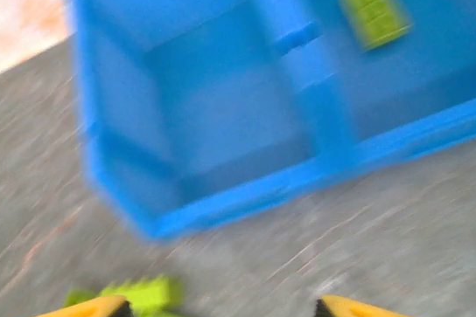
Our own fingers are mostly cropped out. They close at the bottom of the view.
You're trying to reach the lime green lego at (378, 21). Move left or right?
right
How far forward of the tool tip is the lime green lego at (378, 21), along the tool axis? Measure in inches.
9.8 inches
